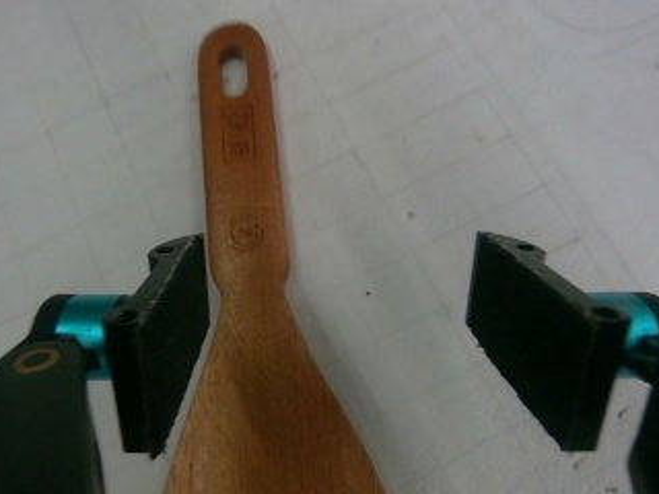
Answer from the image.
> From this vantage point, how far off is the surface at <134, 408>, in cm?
6.7
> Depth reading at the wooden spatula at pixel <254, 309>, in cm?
13.3
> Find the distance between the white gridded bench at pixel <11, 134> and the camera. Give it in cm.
15.5
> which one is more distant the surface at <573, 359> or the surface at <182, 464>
surface at <182, 464>
